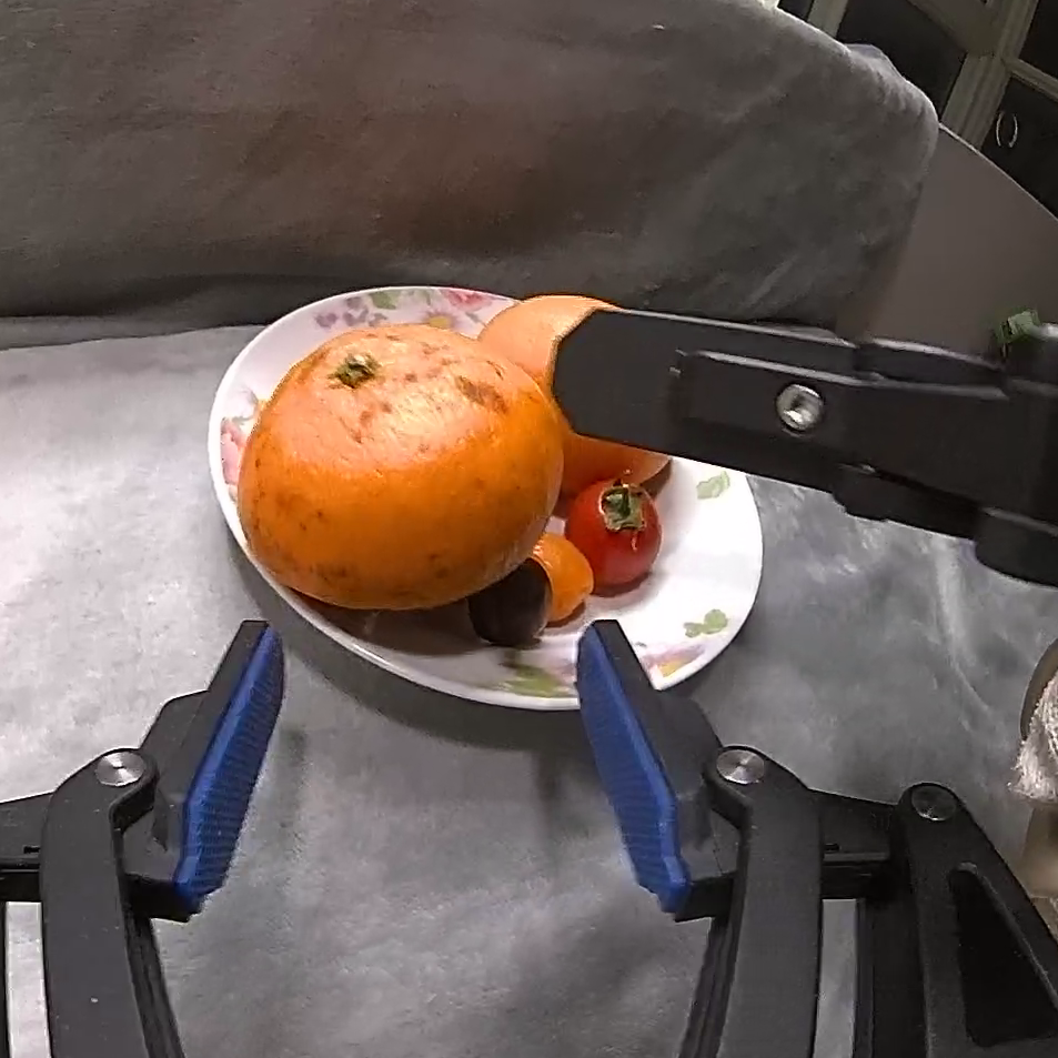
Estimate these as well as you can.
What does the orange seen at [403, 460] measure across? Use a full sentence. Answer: The orange seen at [403, 460] measures 6.7 cm across.
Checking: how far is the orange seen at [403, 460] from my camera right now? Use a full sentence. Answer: The orange seen at [403, 460] is at a depth of 12.7 cm.
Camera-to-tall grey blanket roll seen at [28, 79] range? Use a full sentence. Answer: Measured from the camera, the tall grey blanket roll seen at [28, 79] is 17.2 cm away.
